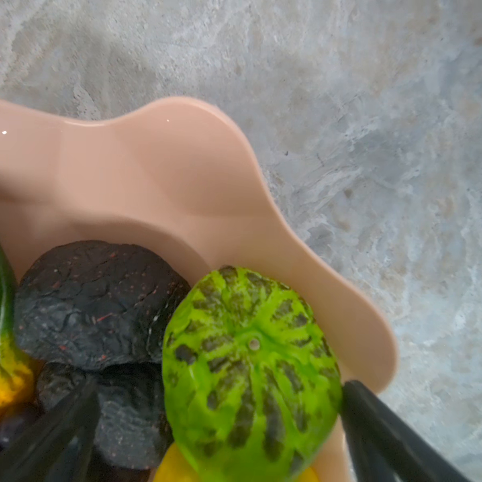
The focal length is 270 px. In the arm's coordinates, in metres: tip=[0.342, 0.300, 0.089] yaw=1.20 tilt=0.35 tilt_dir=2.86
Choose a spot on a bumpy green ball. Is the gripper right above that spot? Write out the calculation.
Bumpy green ball: at (252, 371)
Spot straight below the gripper: (225, 395)
Error right in the picture ≈ 0.009 m
Error up in the picture ≈ 0.016 m
Picture right, in the arm's axes = (cos(yaw), sin(yaw)) = (cos(1.20), sin(1.20)) = (0.362, 0.932)
Picture up, in the arm's axes = (-sin(yaw), cos(yaw)) = (-0.932, 0.362)
Move = error right × picture right + error up × picture up = 0.009 × (0.362, 0.932) + 0.016 × (-0.932, 0.362) = (-0.012, 0.014) m
Target = tip + move = (0.342, 0.300) + (-0.012, 0.014) = (0.330, 0.314) m
Length of the move = √((-0.012)² + 0.014²) = 0.018 m
Lined up (within 0.02 m)? 0.018 < 0.02, so yes
